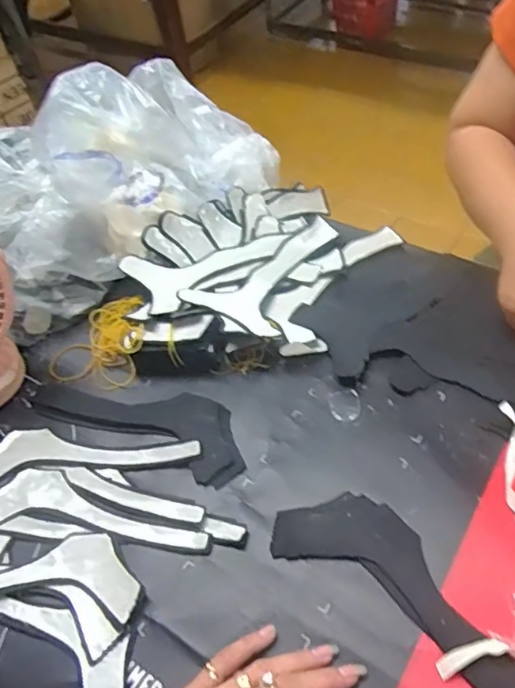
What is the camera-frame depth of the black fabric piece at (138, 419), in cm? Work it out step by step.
Edge pixels: (47, 384), (243, 470)
True span parallel to the image plane ≈ 17.6 cm
Span in pixels = √((243 - 47)² + (470 - 384)²) = 214 px
Focal length ≈ 580 px
Distance = focal length · true span / span in pixels = 580 · 17.6 / 214 = 47.7 cm
